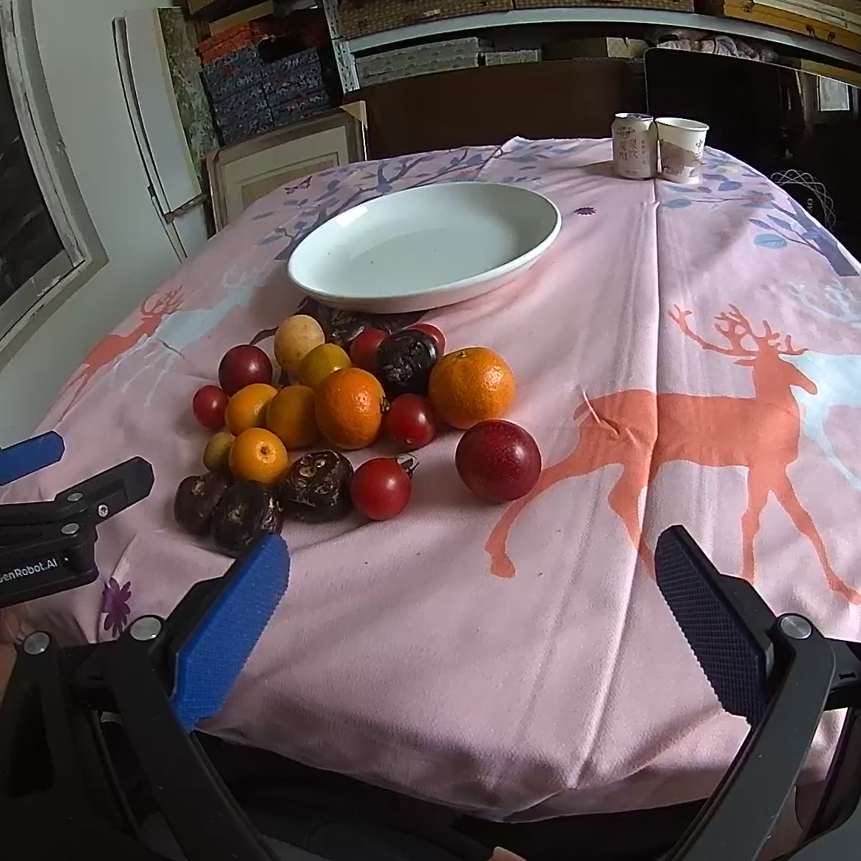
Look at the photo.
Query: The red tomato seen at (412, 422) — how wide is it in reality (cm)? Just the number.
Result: 2.9
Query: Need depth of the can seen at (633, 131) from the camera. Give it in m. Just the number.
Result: 0.499
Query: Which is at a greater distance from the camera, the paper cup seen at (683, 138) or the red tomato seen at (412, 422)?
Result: paper cup
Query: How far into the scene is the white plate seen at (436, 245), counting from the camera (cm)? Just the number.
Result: 43.1
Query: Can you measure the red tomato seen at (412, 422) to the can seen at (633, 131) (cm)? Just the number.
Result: 51.4
